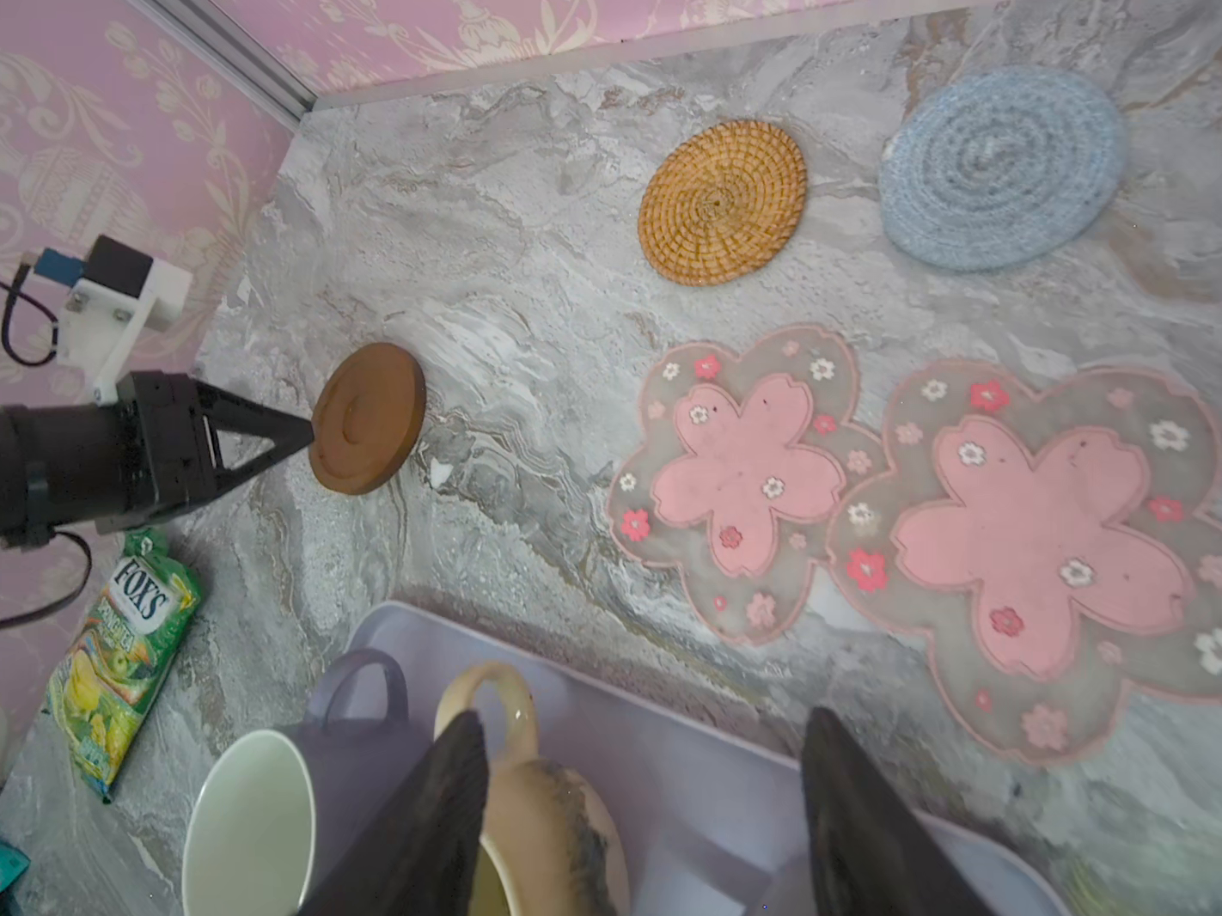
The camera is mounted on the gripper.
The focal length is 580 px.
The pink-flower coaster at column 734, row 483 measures 119 millimetres across.
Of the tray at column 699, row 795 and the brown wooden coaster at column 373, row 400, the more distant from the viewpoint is the brown wooden coaster.
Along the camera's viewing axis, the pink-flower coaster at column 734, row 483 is 302 millimetres out.
